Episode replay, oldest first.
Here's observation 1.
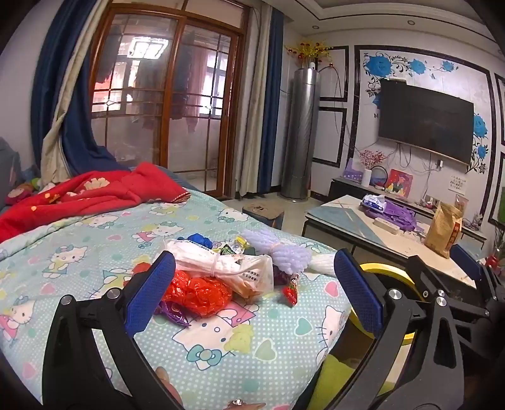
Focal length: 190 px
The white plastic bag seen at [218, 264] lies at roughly 9.8 in from the camera.
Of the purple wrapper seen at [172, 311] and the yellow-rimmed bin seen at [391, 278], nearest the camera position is the purple wrapper.
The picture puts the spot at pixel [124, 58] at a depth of 44.7 in.
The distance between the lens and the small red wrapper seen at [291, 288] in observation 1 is 10.0 in.
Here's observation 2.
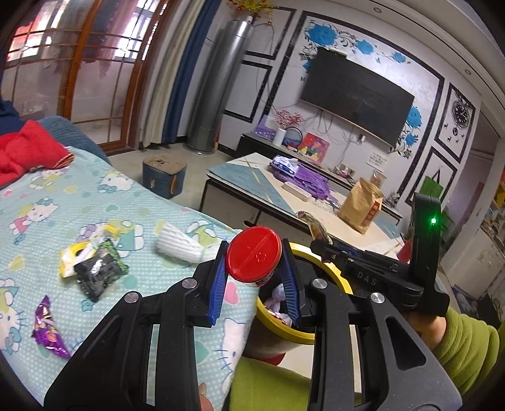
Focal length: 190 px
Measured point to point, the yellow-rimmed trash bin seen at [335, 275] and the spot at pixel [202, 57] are 99.1 in apart.
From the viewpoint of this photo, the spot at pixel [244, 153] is 81.1 in away.
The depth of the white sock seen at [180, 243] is 9.8 in.
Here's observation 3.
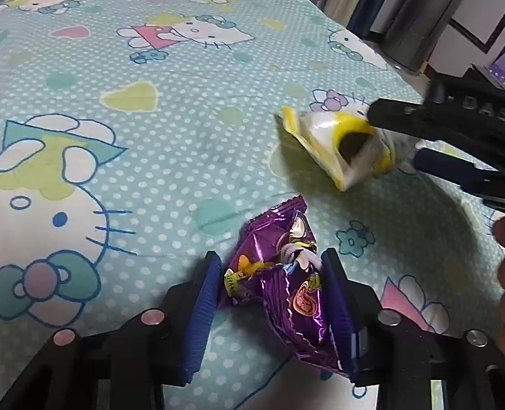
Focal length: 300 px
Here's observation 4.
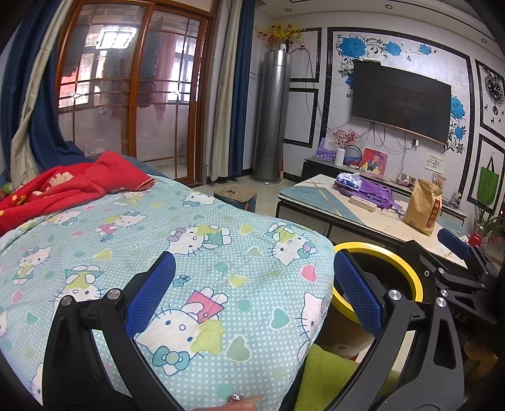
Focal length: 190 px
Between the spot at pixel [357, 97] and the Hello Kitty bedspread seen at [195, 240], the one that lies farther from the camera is the spot at pixel [357, 97].
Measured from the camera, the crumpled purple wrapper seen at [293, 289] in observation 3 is 3.9 in away.
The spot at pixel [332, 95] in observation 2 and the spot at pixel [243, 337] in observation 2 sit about 89.7 in from each other.
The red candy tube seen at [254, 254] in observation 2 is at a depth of 4.0 in.
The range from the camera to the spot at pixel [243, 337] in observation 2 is 8.2 in.
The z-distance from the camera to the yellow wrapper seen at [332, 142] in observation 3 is 6.4 in.
